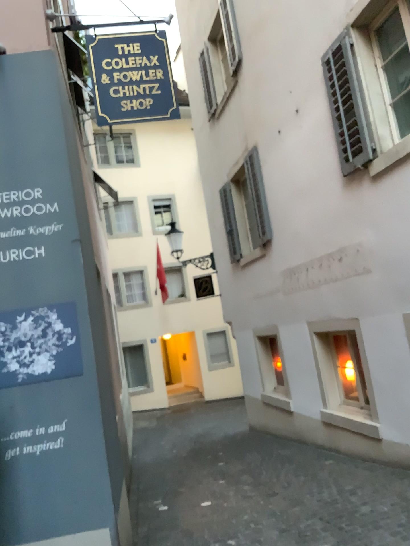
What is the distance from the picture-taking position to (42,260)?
3.22 meters

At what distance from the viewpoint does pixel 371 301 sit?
481 cm

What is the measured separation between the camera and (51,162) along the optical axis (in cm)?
334

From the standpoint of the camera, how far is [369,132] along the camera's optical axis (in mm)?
4523

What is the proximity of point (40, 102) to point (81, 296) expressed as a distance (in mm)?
1493

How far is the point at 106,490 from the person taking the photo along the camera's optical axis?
2.99 m

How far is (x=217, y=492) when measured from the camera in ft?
16.0

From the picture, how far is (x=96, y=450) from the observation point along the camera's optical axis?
303 centimetres

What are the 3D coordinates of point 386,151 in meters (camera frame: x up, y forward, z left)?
(1.10, 4.35, -1.73)

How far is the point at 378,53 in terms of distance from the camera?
447 cm

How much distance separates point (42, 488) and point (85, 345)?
3.07 ft

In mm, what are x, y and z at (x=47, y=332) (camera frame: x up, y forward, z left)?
(-447, 3119, 1067)

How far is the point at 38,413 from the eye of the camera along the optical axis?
3039 millimetres

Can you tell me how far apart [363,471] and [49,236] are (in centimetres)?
402

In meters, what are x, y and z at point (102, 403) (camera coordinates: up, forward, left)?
(-0.99, 3.32, 0.73)

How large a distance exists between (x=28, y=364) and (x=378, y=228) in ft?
11.2

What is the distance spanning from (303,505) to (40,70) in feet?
14.0
